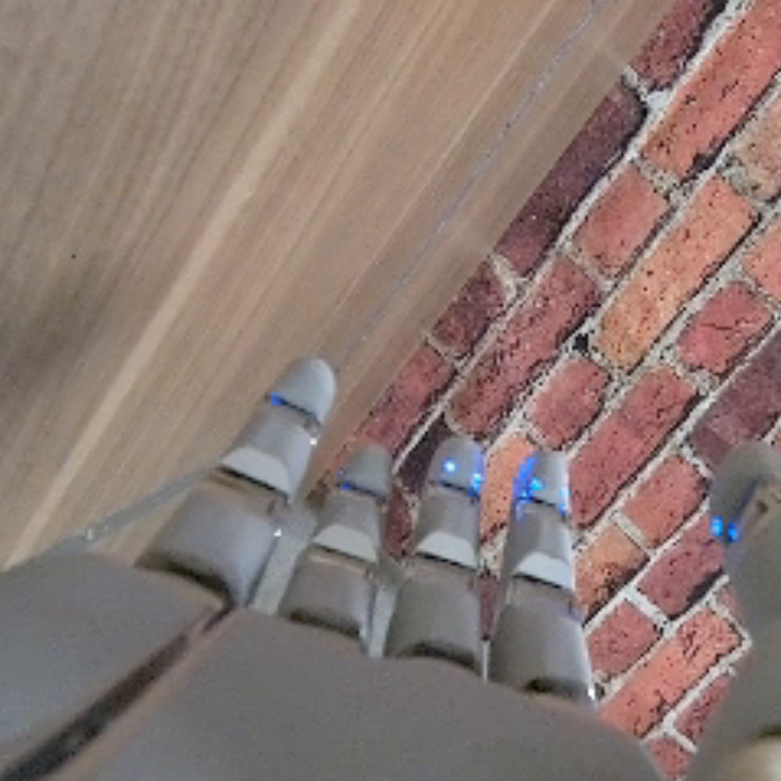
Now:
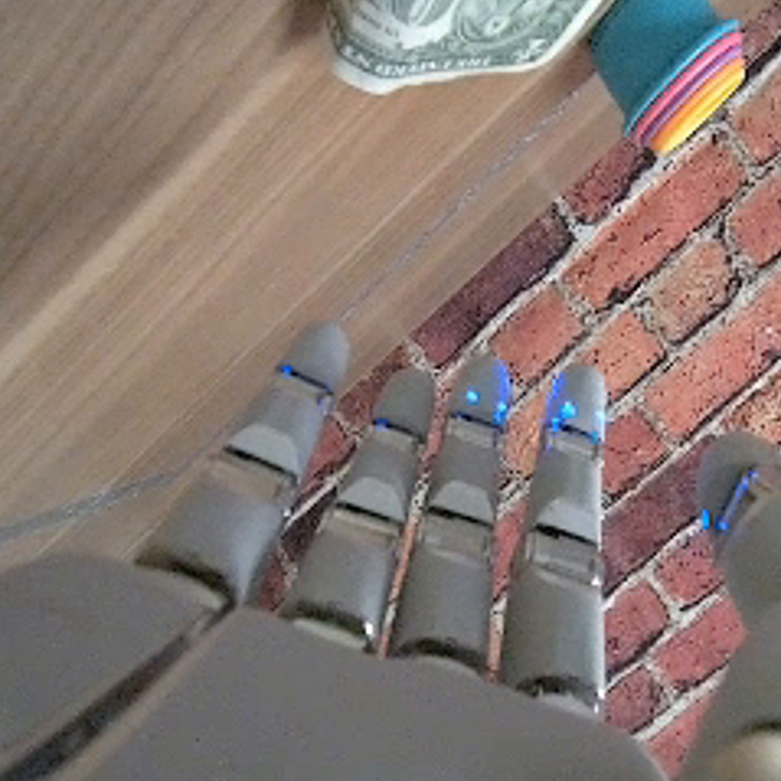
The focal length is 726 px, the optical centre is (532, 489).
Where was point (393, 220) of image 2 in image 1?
[481, 113]
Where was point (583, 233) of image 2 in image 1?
[657, 101]
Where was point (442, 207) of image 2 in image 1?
[523, 92]
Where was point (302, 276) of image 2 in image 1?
[404, 187]
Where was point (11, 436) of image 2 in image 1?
[178, 386]
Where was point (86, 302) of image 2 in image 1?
[232, 234]
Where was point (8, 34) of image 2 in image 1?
out of view
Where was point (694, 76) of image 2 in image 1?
out of view
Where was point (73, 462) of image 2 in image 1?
[225, 410]
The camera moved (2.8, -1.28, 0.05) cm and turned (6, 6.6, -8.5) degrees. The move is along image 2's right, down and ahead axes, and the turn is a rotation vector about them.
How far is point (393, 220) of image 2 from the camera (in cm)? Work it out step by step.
Same point in image 1: (481, 113)
Lens distortion: small, but non-square pixels can throw off triangulation
Estimated depth ≈ 39.1 cm
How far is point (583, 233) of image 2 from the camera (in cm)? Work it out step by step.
Same point in image 1: (657, 101)
Lens distortion: small, but non-square pixels can throw off triangulation
Estimated depth ≈ 70.6 cm
